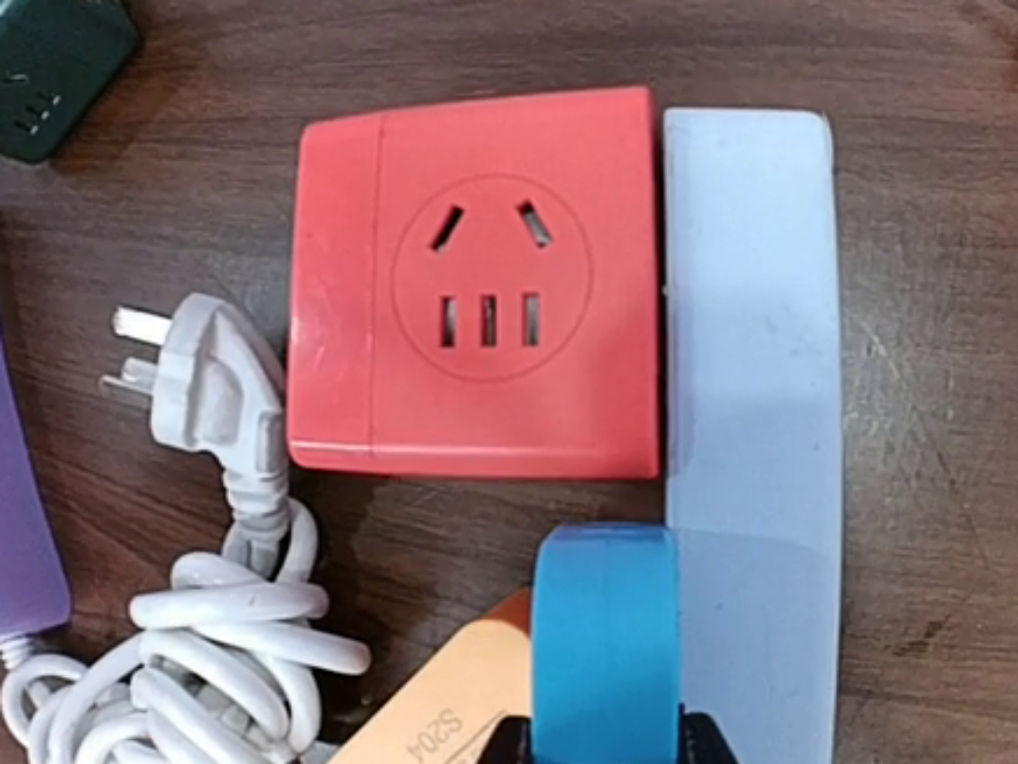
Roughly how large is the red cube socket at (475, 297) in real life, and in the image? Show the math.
True span ≈ 5.7 cm
Edges: (475, 101), (475, 476)
Apparent span = 476 − 101 = 375 px
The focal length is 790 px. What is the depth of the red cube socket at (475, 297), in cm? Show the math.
Distance = focal length × true span / apparent span = 790 × 5.7 / 375 = 12.0 cm
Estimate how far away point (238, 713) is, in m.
0.150
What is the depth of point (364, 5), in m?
0.197
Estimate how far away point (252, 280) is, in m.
0.195
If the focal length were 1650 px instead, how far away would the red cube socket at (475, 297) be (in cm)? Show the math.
Distance = focal length × true span / apparent span = 1650 × 5.7 / 375 = 25.1 cm
